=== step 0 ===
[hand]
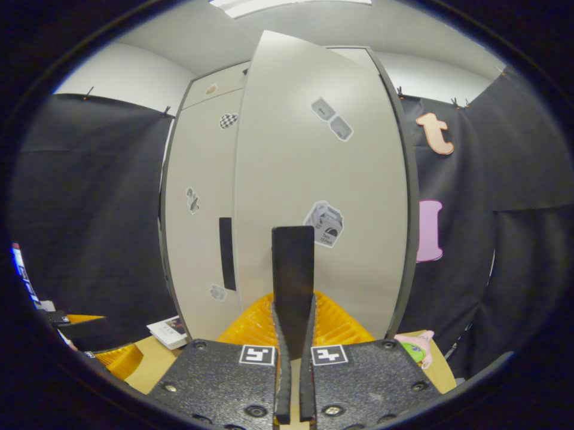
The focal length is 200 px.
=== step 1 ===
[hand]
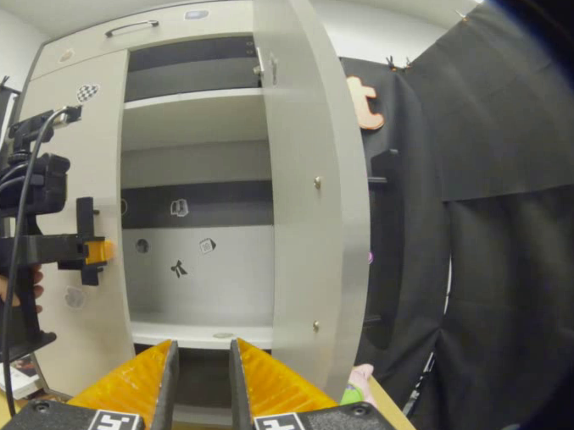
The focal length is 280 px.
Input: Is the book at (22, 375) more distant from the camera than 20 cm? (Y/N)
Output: Y
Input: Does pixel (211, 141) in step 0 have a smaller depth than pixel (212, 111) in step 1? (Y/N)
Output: Y
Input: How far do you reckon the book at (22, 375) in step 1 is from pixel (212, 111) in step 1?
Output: 90.6 cm
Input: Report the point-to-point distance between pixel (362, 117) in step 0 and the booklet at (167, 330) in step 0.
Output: 96.3 cm
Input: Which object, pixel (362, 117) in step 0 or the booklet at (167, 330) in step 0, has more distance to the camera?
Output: the booklet at (167, 330) in step 0
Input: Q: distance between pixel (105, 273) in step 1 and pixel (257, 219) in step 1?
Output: 37.9 cm
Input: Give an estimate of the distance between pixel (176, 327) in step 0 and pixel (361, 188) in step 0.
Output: 86.5 cm
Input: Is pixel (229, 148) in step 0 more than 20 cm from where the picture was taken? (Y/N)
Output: Y
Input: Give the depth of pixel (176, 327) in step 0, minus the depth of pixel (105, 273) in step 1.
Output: 23.6 cm
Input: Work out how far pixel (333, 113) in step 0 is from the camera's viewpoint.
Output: 22.6 cm
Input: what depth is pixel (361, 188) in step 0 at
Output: 21.9 cm
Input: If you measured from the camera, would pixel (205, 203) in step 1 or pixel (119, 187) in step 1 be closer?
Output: pixel (119, 187) in step 1
